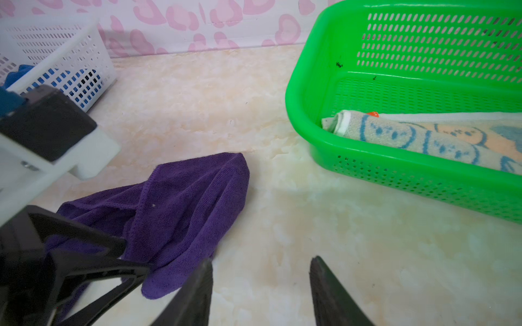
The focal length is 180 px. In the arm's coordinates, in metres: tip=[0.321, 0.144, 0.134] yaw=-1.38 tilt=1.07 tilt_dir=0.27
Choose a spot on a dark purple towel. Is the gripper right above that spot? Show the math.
Dark purple towel: at (173, 214)
Where the gripper would land: (273, 281)
Error right in the image ≈ -0.103 m
Error up in the image ≈ 0.058 m
Image right, in the arm's axes = (cos(yaw), sin(yaw)) = (cos(-1.38), sin(-1.38)) = (0.190, -0.982)
Image up, in the arm's axes = (-sin(yaw), cos(yaw)) = (0.982, 0.190)
Move = error right × image right + error up × image up = -0.103 × (0.190, -0.982) + 0.058 × (0.982, 0.190) = (0.037, 0.112) m
Goal = tip + move = (0.321, 0.144) + (0.037, 0.112) = (0.358, 0.256) m
Length of the move = √(0.037² + 0.112²) = 0.118 m
Lined up (within 0.02 m)? 0.118 ≥ 0.02, so no
